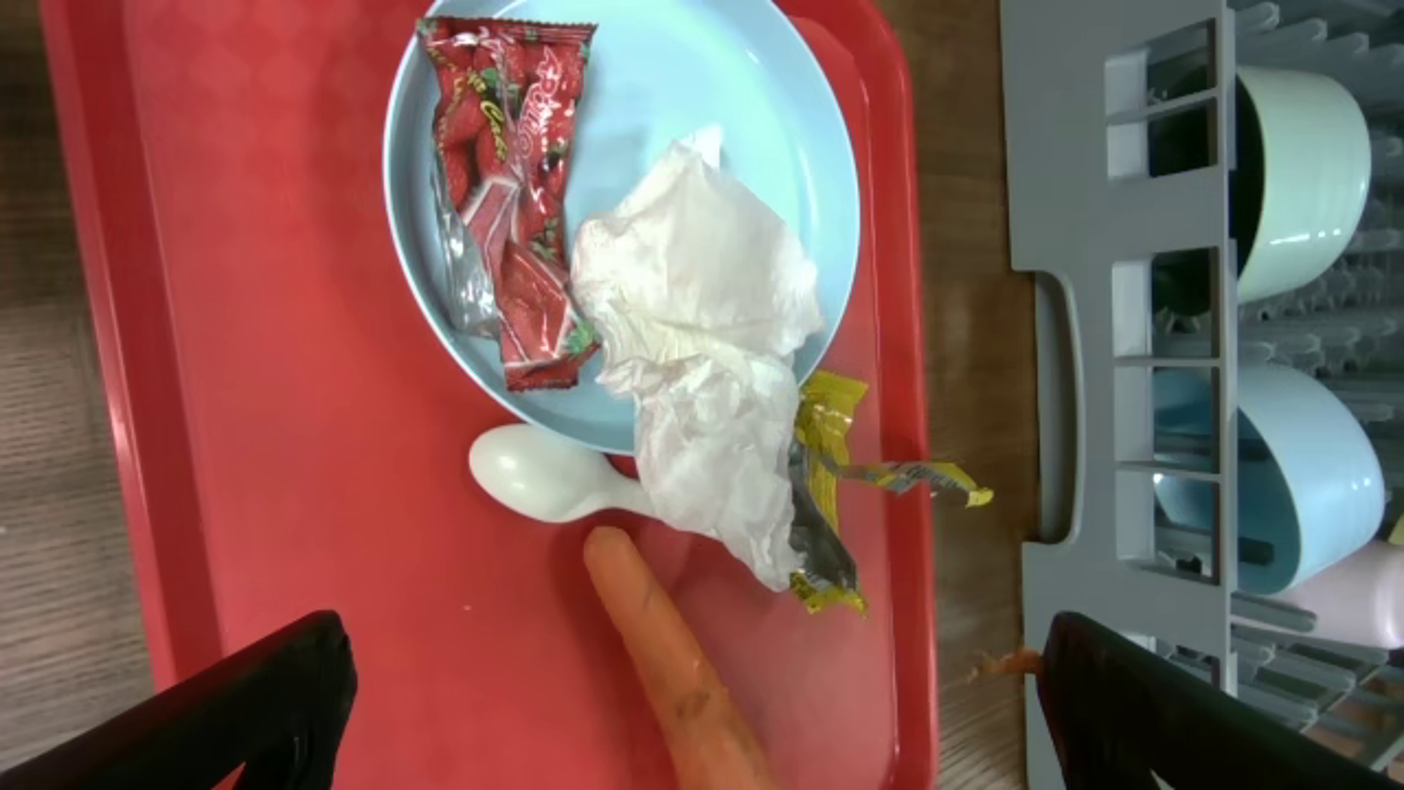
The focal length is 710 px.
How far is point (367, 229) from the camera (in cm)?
22.7
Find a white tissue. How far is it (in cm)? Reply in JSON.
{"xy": [694, 275], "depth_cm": 23.1}
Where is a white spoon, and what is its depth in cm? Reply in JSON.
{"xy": [538, 472], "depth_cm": 24.9}
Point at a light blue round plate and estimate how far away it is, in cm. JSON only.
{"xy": [698, 64], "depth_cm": 27.8}
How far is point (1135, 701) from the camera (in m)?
0.075
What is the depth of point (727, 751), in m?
0.262
